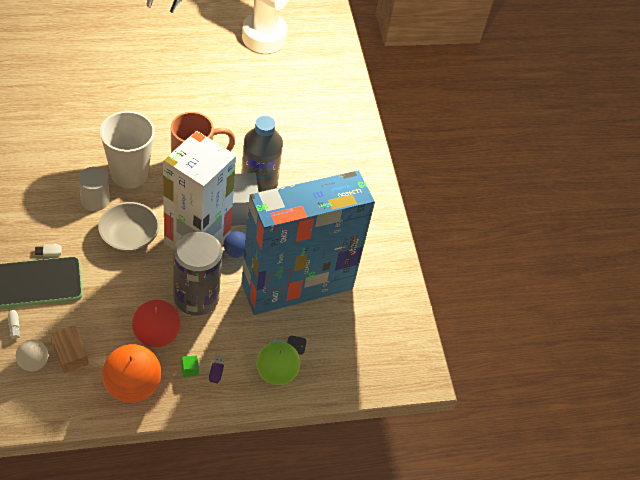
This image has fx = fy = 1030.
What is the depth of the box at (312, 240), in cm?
144.4
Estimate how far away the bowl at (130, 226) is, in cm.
152.0
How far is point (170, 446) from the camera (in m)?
2.284
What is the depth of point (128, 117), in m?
1.564
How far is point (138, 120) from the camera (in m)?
1.566
